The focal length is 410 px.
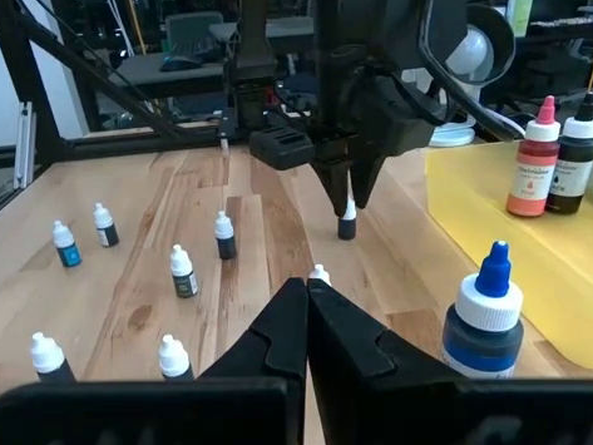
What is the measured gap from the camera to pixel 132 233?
0.458 m

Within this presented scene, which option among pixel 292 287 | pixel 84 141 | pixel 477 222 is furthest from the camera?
pixel 84 141

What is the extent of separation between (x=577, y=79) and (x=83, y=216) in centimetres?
407.6

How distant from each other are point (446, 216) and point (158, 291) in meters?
0.288

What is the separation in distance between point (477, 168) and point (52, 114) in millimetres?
671

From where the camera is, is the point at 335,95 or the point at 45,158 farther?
the point at 45,158

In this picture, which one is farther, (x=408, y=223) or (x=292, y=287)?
(x=408, y=223)

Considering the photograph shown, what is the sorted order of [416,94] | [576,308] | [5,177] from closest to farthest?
[576,308], [416,94], [5,177]

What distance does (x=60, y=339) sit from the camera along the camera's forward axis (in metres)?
0.311

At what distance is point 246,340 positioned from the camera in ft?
0.228

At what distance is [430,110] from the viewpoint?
0.303m

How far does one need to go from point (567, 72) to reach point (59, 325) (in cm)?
408.2

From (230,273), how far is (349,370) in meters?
0.325

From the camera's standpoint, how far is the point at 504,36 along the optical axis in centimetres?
57.1

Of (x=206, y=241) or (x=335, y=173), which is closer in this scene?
(x=335, y=173)

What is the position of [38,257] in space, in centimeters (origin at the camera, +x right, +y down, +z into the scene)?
(-28.2, 3.8, 42.2)

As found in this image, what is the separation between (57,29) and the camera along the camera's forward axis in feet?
2.259

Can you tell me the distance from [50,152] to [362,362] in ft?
2.580

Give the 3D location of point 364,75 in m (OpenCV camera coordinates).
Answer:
(0.050, -0.110, 0.312)

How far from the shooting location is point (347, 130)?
34.5 cm

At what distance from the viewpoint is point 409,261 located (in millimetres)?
385

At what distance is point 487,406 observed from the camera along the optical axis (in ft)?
0.119

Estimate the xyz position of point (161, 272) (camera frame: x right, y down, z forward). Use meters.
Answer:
(-0.132, 0.049, 0.386)
